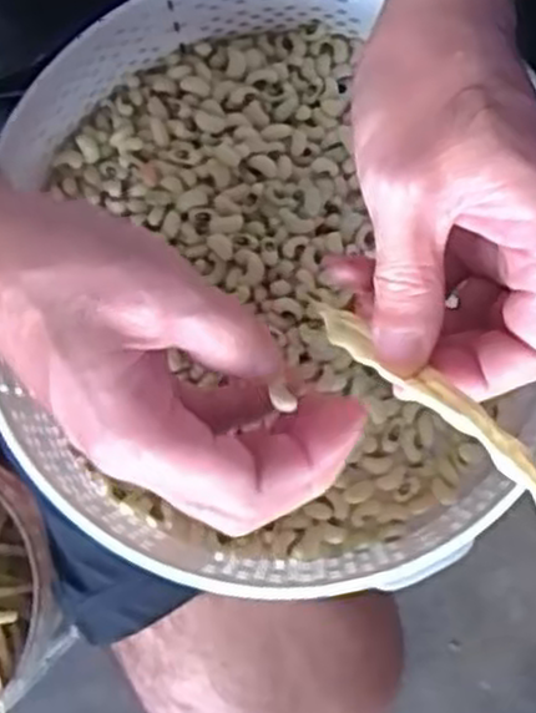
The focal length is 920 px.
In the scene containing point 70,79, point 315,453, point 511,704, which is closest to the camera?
point 315,453

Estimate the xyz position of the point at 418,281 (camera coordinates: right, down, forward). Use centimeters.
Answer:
(4.5, -2.3, 27.5)

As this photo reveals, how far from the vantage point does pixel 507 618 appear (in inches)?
33.22

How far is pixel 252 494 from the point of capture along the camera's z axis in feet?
0.95

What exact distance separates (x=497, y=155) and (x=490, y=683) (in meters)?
0.67

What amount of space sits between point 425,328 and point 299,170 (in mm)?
135

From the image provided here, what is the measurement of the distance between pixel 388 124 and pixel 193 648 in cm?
22.7

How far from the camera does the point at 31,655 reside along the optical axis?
0.69 meters

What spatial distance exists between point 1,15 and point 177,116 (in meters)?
0.08

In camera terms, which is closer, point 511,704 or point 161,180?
point 161,180

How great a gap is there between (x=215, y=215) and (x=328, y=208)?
0.05 metres

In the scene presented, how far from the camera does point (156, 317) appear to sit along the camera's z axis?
26.9 centimetres

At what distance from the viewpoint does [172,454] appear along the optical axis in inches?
10.87

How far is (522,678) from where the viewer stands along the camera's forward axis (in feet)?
2.69

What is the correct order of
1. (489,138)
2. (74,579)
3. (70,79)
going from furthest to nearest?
(74,579) > (70,79) > (489,138)

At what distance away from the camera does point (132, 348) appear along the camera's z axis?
272 millimetres

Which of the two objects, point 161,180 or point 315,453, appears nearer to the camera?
point 315,453

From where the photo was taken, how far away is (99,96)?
0.39m

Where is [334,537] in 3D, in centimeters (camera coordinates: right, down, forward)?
(2.7, 7.0, 37.6)

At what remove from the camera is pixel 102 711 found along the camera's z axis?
0.83 meters

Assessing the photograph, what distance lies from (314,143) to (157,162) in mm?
67

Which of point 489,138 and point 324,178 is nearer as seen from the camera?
point 489,138

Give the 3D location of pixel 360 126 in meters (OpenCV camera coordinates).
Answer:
(0.028, -0.070, 0.273)
